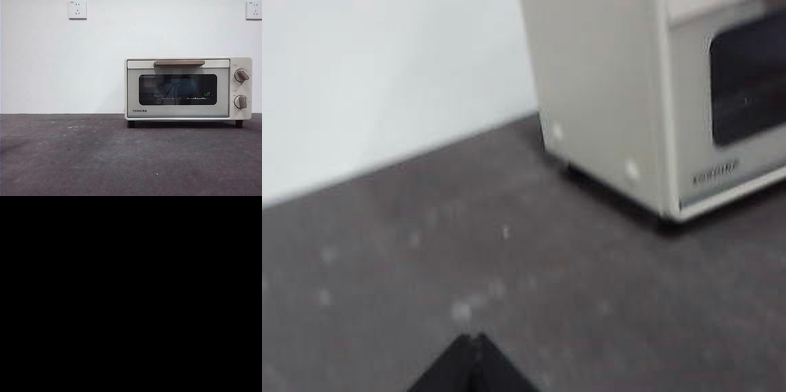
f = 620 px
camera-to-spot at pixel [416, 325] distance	45.5 cm
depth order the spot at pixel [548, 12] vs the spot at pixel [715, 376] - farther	The spot at pixel [548, 12]
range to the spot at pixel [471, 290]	48.4 cm
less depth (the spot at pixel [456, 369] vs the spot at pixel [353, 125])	The spot at pixel [456, 369]
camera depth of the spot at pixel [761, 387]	35.2 cm
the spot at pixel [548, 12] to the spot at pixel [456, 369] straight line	46.2 cm
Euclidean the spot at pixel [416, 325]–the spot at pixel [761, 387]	23.5 cm
